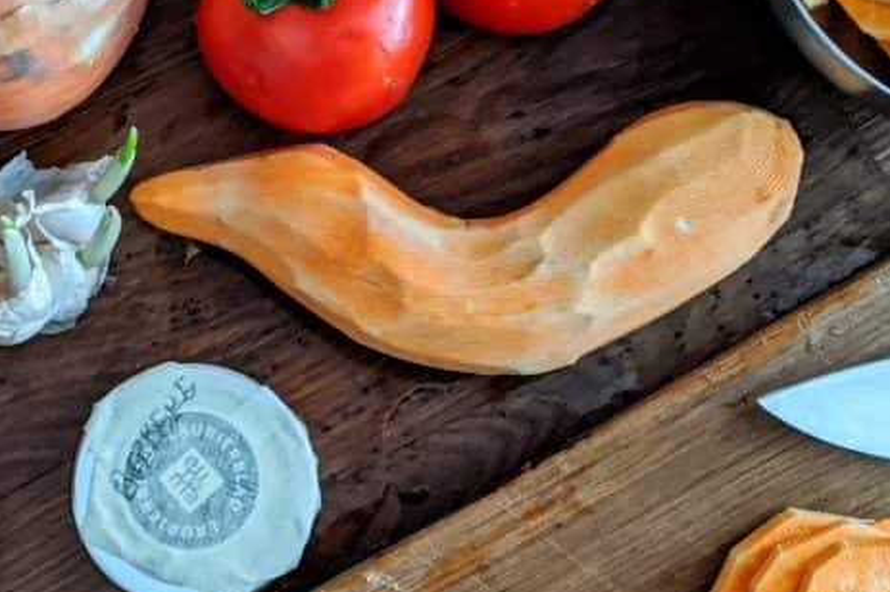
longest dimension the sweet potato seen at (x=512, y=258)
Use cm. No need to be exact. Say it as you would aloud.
fifteen centimetres

